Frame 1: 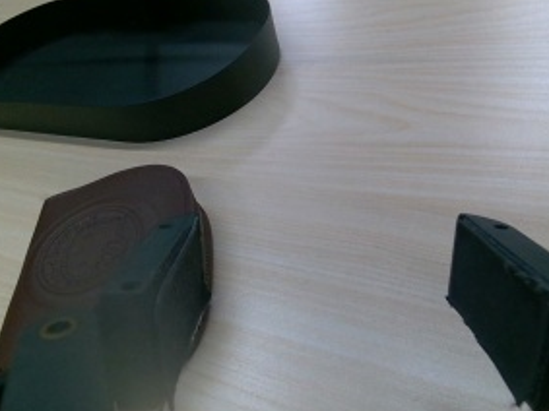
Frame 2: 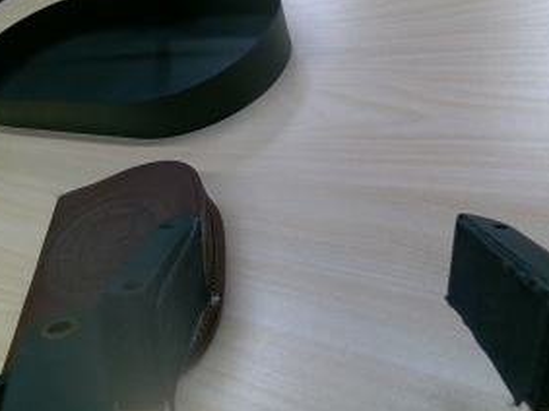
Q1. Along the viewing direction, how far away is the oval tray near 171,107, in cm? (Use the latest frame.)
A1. Maybe 25.6 cm.

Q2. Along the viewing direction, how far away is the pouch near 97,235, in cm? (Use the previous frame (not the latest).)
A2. I'd estimate 19.1 cm.

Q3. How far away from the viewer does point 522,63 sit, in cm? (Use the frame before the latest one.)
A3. Around 23.5 cm.

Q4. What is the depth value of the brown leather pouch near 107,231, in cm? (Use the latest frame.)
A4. It's about 19.3 cm away.

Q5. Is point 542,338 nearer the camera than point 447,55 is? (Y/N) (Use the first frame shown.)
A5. Y

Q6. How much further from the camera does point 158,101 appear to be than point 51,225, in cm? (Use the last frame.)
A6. Roughly 4.4 cm farther from the camera.

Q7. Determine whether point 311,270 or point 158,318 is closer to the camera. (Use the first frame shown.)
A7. Point 158,318, I think.

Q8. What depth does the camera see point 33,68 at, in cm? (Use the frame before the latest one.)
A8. The camera is 39.7 cm from point 33,68.

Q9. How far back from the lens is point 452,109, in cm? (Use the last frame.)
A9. Estimated at 21.8 cm.

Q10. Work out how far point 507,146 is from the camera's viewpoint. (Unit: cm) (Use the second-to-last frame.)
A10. Around 19.9 cm.

